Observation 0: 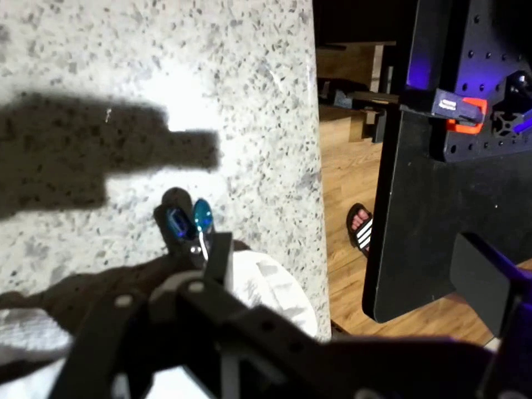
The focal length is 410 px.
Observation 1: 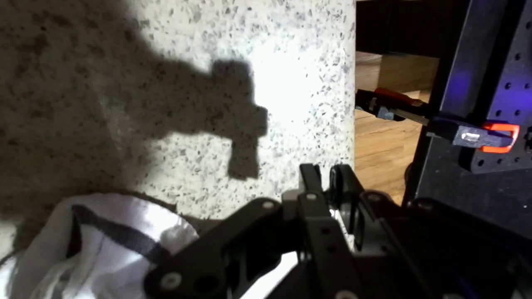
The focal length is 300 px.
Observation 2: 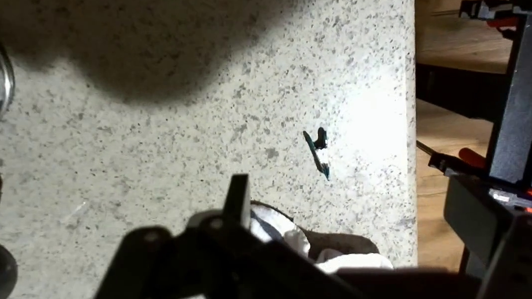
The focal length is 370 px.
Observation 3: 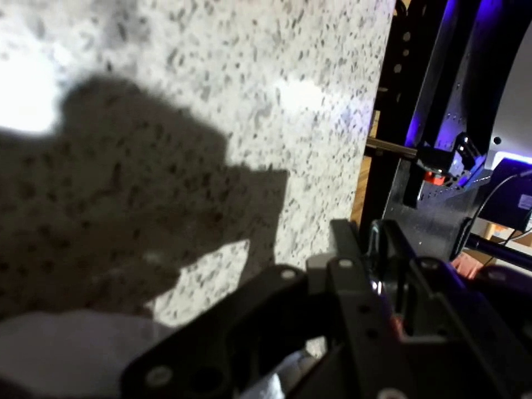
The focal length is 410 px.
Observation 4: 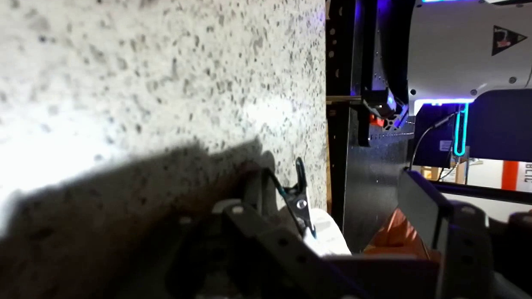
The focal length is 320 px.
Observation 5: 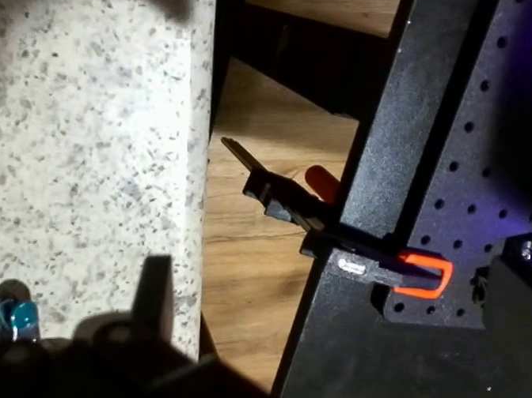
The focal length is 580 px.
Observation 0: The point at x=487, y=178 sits 41.4 cm from the camera.
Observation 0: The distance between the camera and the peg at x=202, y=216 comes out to 21.1 cm.
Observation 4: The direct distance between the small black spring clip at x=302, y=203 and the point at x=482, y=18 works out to 39.7 cm.
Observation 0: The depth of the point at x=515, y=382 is 7.3 cm.
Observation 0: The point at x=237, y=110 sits 22.7 cm from the camera.
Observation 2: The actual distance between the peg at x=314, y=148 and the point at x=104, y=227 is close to 26.5 cm.
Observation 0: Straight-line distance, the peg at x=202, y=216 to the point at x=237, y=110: 6.3 cm.
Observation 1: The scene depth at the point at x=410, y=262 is 8.3 cm.
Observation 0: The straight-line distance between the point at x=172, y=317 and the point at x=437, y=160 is 30.4 cm.
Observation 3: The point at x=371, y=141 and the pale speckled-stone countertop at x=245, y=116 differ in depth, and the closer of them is the pale speckled-stone countertop at x=245, y=116.
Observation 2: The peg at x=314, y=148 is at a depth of 41.4 cm.
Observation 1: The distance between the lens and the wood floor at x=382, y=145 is 145.6 cm.
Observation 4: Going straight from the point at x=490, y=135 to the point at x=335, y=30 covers 61.8 cm.
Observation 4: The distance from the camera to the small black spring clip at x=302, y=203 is 17.6 cm.
